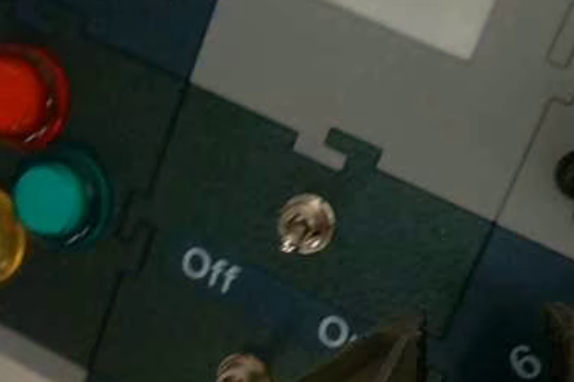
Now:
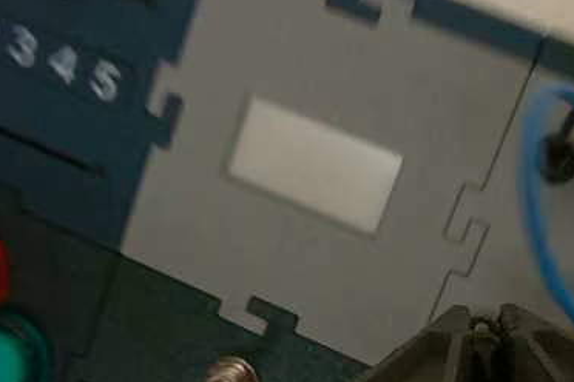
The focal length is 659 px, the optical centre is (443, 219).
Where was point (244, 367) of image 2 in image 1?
[319, 205]
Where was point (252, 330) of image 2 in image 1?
[329, 166]
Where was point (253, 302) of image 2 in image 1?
[332, 135]
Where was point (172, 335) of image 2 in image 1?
[242, 171]
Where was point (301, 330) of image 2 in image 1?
[384, 166]
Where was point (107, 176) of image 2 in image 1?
out of view
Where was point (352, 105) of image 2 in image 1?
out of view
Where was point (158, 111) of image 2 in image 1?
out of view
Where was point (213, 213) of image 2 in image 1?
[294, 36]
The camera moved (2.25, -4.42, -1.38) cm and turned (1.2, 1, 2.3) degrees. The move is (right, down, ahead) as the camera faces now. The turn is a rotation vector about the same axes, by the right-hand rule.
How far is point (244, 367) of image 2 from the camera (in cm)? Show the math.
Same point in image 1: (319, 205)
Lens distortion: small
With the camera's turn undone = (319, 205) rotated by (-1.2, -1, -2.3) degrees = (307, 224)
Disparity in y = 224 - 367 = -143 px
Pixels from centre = 224 - 219 = 5 px
Depth = (focal length × move down - pixels from centre × move ahead) / disparity = (659 × (-4.42) - 5 × (-1.38)) / (-143) = (-2912.78 - (-6.9)) / (-143) = -2905.88 / (-143) = 20.3 cm
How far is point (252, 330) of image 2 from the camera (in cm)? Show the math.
Same point in image 1: (329, 166)
Lens distortion: small
With the camera's turn undone = (329, 166) rotated by (-1.2, -1, -2.3) degrees = (316, 185)
Disparity in y = 185 - 330 = -145 px
Pixels from centre = 185 - 219 = -34 px
Depth = (focal length × move down - pixels from centre × move ahead) / disparity = (659 × (-4.42) - (-34) × (-1.38)) / (-145) = (-2912.78 - 46.92) / (-145) = -2959.7 / (-145) = 20.4 cm
